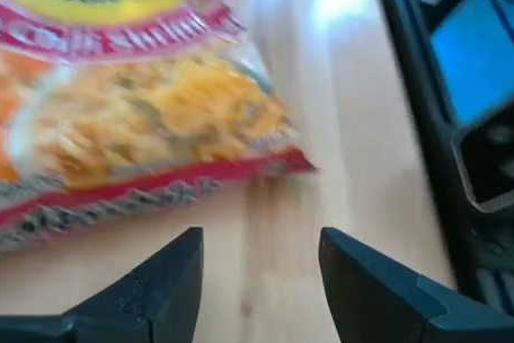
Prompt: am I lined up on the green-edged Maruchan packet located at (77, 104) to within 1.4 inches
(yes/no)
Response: no

